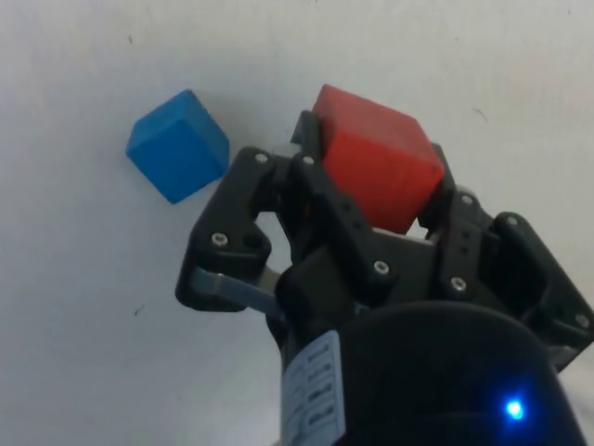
How wide does the blue cube @ (179,146) measure?
A) 0.040 meters B) 0.102 meters C) 0.064 meters

C

